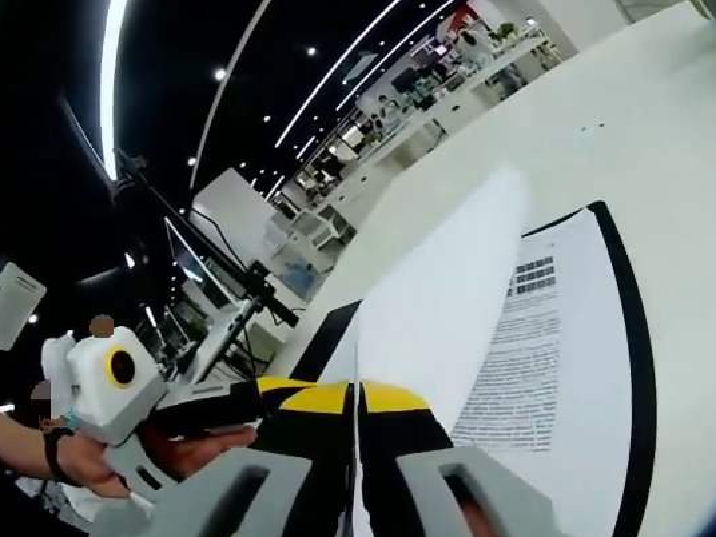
z offset pixel 167,64 from pixel 437,394 (mm): 1565
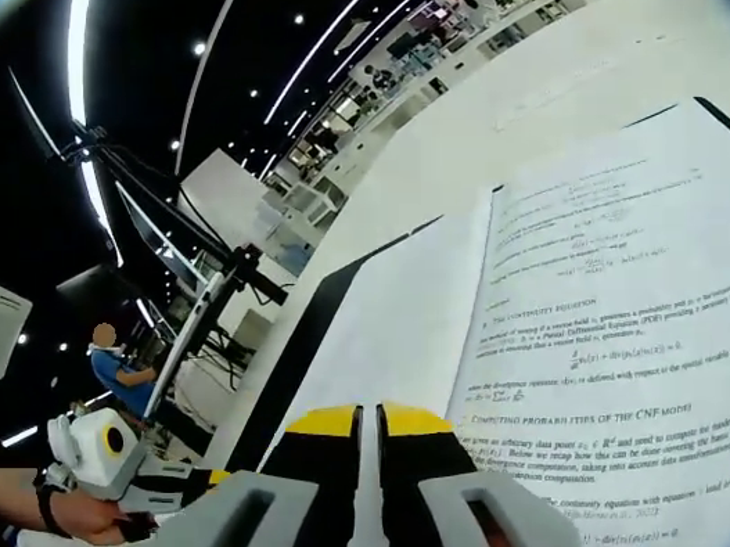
z offset pixel 306,193 from pixel 513,211 (mm): 2919
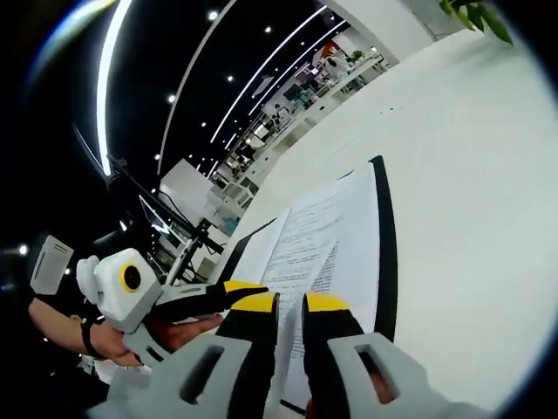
z offset pixel 180,223 from pixel 343,306 (mm): 583
